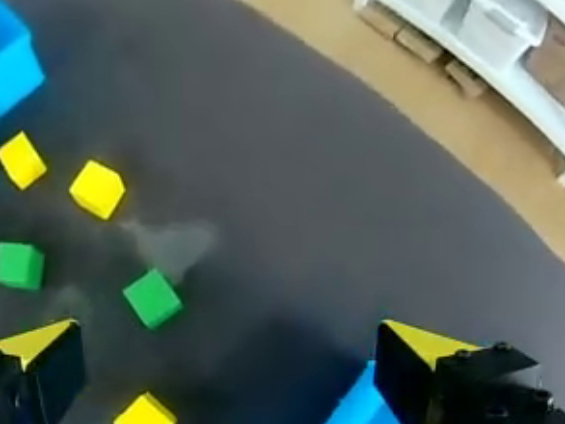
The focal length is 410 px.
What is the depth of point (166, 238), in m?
0.318
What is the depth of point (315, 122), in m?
0.376
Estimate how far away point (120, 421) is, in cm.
22.8
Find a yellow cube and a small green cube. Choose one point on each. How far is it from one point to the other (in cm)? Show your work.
Yellow cube: pixel (147, 421), depth ≈ 23.0 cm
Small green cube: pixel (151, 295), depth ≈ 26.9 cm
Difference across the image ≈ 7.9 cm
Depth difference = 26.9 − 23.0 = 3.9 cm
Distance = √(difference across the image² + depth difference²) = √(7.9² + 3.9²) = 8.8 cm
